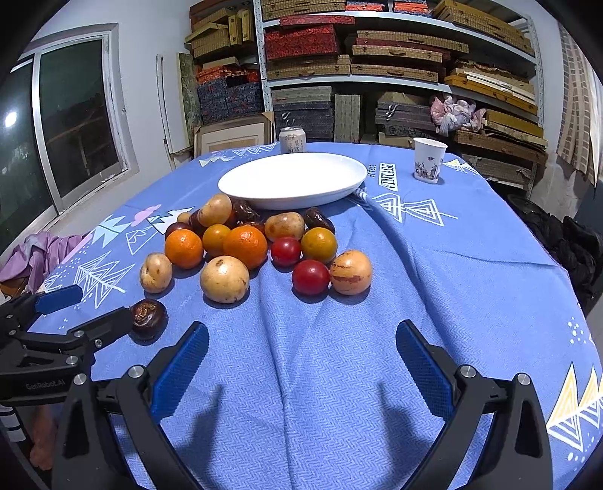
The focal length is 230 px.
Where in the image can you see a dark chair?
[573,245]

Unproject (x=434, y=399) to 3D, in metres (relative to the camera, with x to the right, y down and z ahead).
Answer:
(0.049, 0.053, 0.064)

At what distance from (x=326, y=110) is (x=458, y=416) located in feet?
5.10

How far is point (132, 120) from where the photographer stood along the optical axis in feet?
3.20

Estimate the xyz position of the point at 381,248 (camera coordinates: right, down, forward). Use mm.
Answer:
(88, -10, 249)

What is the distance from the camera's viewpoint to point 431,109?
101.6cm

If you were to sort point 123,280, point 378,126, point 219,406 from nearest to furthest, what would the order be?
point 219,406
point 123,280
point 378,126

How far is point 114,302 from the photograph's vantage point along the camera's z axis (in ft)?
0.68

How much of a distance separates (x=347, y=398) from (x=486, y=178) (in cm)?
155.6

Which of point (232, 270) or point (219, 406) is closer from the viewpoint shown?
point (219, 406)

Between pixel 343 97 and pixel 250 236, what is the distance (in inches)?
54.85

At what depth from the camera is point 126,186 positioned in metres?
1.10

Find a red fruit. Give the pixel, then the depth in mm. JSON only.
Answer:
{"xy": [310, 277], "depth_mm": 194}

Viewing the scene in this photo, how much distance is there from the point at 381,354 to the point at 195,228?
0.26 meters

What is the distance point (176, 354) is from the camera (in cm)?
7.7

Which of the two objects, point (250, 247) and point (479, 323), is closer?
point (479, 323)

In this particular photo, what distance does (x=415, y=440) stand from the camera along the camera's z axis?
0.10m

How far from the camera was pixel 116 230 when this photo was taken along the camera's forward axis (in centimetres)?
36.0

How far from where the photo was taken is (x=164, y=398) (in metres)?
0.06
